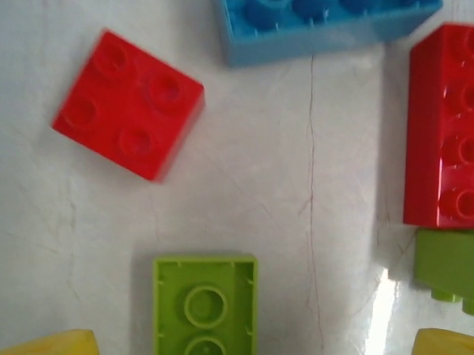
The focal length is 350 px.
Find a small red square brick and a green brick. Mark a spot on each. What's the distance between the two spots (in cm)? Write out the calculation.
Small red square brick: at (130, 105), depth ≈ 9.6 cm
Green brick: at (206, 344), depth ≈ 10.9 cm
Gap across the image ≈ 7.3 cm
Depth gap = 10.9 - 9.6 = 1.3 cm
Distance = √(gap across the image² + depth gap²) = √(7.3² + 1.3²) = 7.4 cm
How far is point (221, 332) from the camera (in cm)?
10.9
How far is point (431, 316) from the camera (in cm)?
13.0
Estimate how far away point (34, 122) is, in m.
0.112
